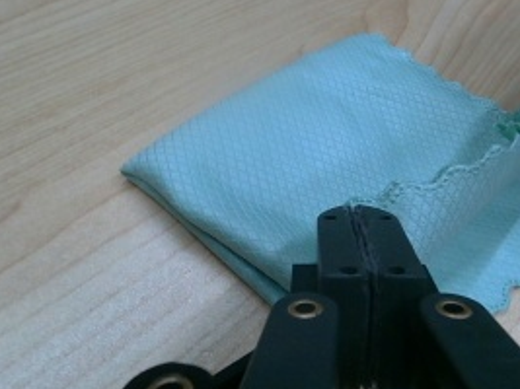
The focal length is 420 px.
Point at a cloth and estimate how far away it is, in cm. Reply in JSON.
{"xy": [328, 131], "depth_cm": 15.8}
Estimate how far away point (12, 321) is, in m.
0.11
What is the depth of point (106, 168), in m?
0.14
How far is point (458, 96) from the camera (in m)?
0.18
